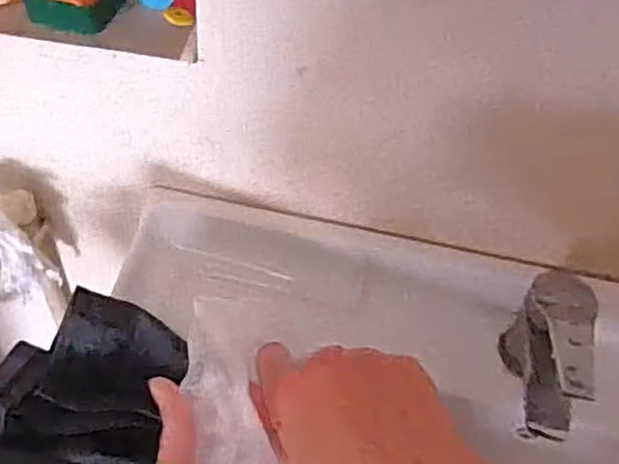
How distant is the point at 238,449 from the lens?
0.34 m

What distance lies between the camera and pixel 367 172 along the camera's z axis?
65.3 cm

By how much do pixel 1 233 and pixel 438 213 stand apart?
1.412 ft

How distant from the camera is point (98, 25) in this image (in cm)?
54.4

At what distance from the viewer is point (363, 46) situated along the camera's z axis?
0.51 m

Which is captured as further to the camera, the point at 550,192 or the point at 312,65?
the point at 550,192

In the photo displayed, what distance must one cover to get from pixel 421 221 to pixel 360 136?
11.1cm

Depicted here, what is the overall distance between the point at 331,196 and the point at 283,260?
0.273ft

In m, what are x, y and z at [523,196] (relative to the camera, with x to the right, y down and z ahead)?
(0.183, -0.038, 0.662)

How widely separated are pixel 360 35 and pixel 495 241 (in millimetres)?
276

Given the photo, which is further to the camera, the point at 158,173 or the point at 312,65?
the point at 158,173

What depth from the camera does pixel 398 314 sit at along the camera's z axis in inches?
27.64

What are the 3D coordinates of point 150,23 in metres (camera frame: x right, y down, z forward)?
(-0.150, -0.200, 0.612)

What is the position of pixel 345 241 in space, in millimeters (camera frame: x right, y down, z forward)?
(30, 5, 700)

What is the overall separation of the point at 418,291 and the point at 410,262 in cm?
2.8

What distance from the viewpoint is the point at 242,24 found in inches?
20.05

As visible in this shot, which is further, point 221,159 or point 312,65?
point 221,159

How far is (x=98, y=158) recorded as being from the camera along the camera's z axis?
0.67 metres

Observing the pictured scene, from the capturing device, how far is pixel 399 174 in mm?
648

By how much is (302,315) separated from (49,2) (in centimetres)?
39.0

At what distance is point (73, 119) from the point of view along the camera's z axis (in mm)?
625
